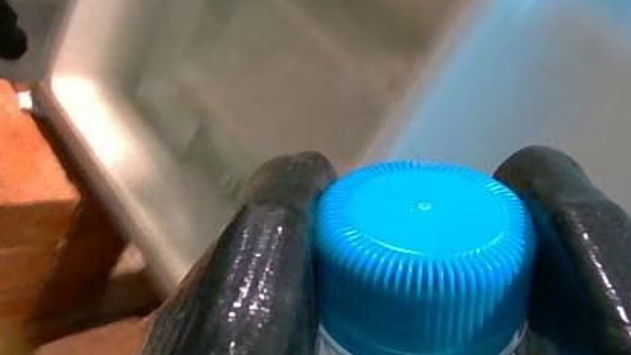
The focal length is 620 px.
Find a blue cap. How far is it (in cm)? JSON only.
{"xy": [427, 246], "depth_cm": 7.2}
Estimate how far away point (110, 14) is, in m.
0.639
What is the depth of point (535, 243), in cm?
7.7
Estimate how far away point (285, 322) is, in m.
0.060
